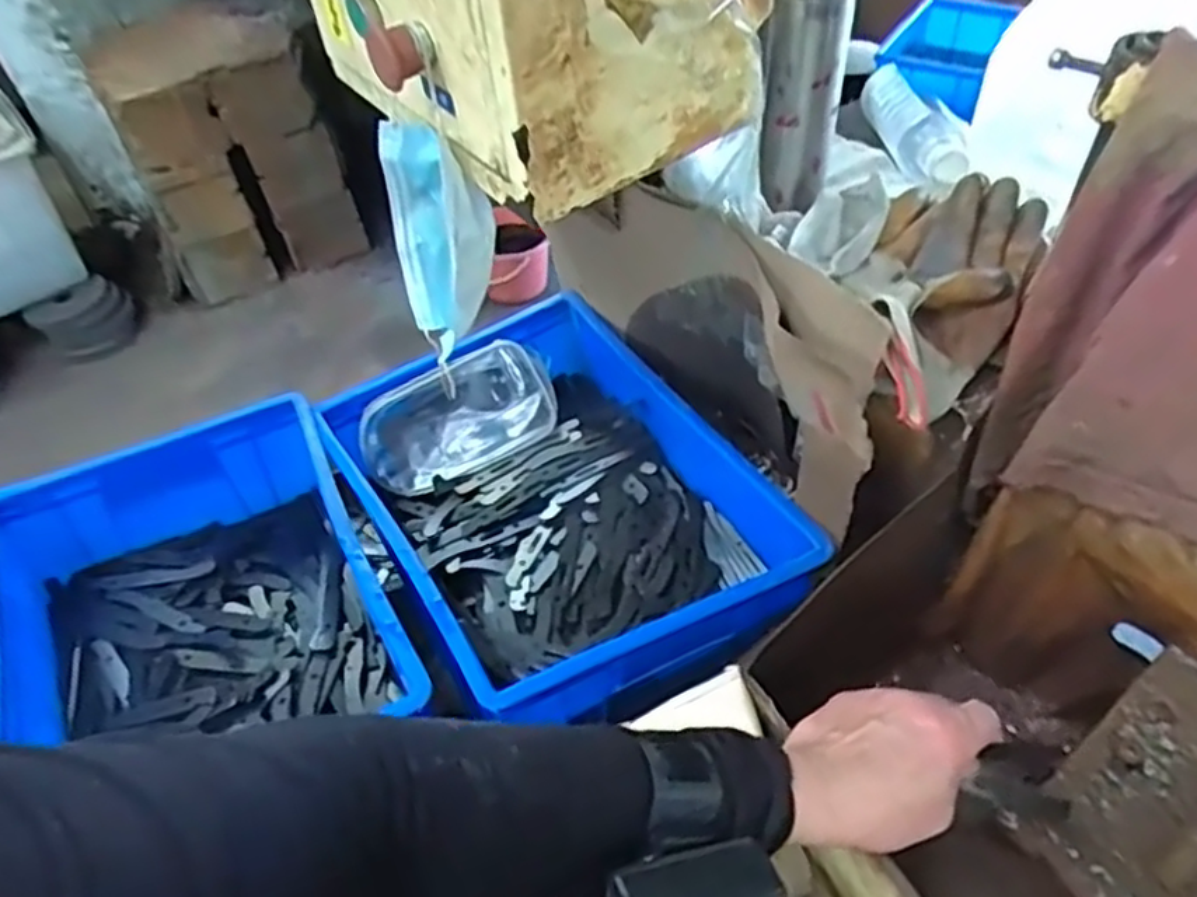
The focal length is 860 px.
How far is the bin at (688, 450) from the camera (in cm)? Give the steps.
Endpoints: (493, 325), (679, 692)
True size ≈ 37.9 cm
Size in the image = √((679 − 493)² + (692 − 325)²) = 411 px
Distance = focal length × true size ÷ size in the image = 860 × 37.9 ÷ 411 = 79.3 cm
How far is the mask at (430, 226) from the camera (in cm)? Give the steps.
Endpoints: (401, 121), (445, 359)
True size ≈ 17.5 cm
Size in the image = √((445 − 401)² + (359 − 121)²) = 242 px
Distance = focal length × true size ÷ size in the image = 860 × 17.5 ÷ 242 = 62.2 cm
